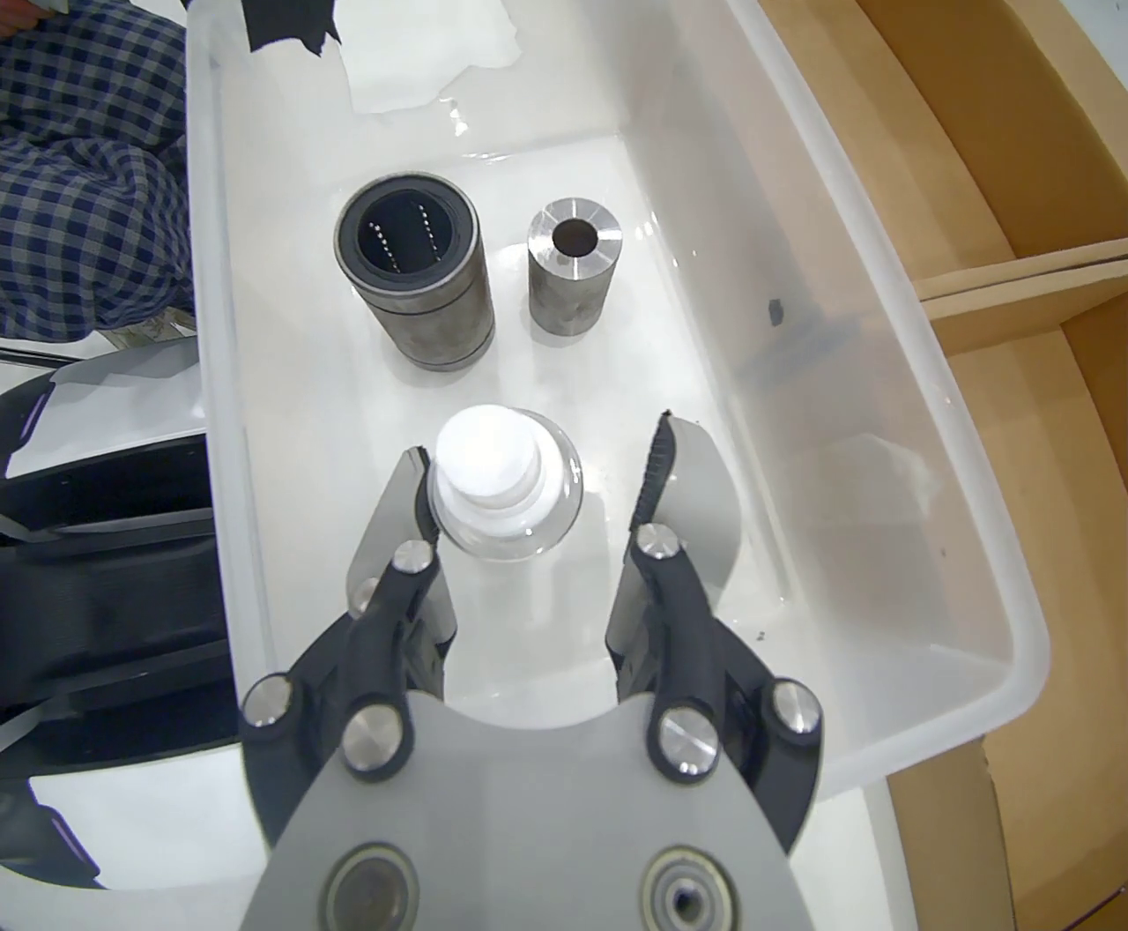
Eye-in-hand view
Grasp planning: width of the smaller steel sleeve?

approx. 3.6cm

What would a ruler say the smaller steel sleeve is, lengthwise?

approx. 5.9cm

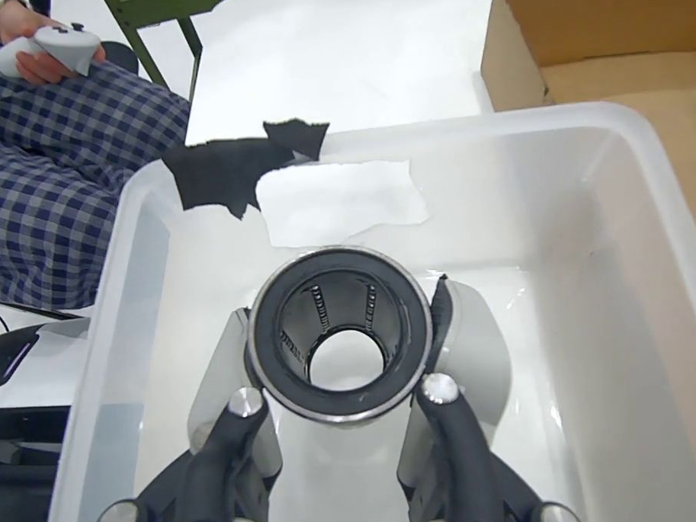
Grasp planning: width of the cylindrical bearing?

approx. 5.1cm

